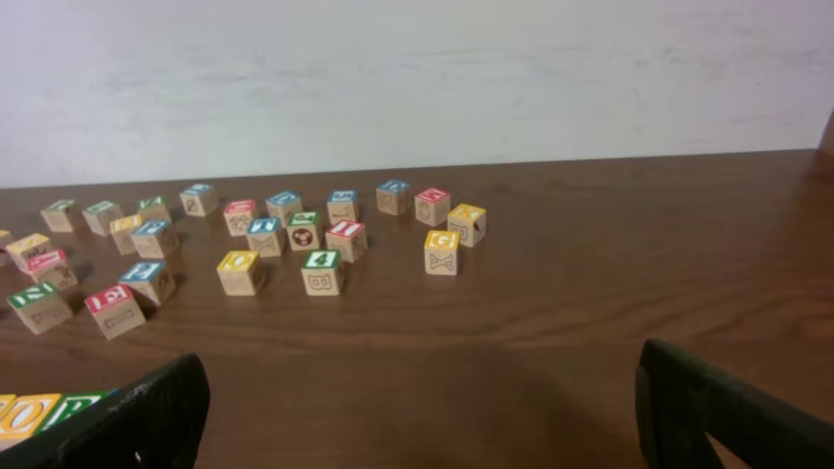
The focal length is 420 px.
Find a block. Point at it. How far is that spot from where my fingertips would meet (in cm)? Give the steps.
Where the fingertips would meet: pixel (412, 387), depth ~ 9.5 cm
Block: pixel (111, 305), depth ~ 34.0 cm
Ahead = object depth - fingertip depth = 34.0 - 9.5 = 24.5 cm
Right of the fingertips ~ -24.4 cm
Down from the fingertips ~ 2.4 cm
Distance = sqrt(ahead**2 + right**2 + down**2) = sqrt(24.5**2 + (-24.4)**2 + 2.4**2) = 34.7 cm
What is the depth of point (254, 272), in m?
0.387
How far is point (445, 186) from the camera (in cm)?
56.0
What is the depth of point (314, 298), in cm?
37.9
